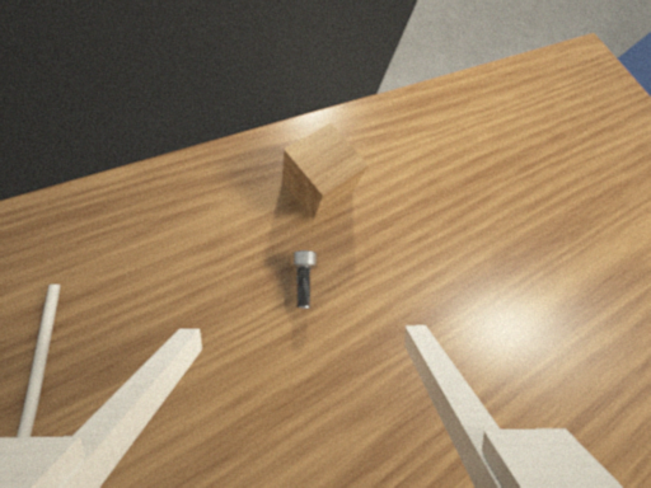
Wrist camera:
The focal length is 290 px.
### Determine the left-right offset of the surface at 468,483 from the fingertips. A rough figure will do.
12 cm to the right

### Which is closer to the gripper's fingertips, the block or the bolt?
the bolt

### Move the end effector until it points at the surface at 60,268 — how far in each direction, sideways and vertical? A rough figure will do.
18 cm to the left, 1 cm up

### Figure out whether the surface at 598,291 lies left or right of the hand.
right

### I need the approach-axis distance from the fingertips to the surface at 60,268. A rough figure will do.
8 cm

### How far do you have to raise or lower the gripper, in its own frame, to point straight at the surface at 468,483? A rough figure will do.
15 cm down

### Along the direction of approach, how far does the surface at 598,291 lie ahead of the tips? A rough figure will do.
15 cm

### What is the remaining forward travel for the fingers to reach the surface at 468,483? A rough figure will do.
5 cm

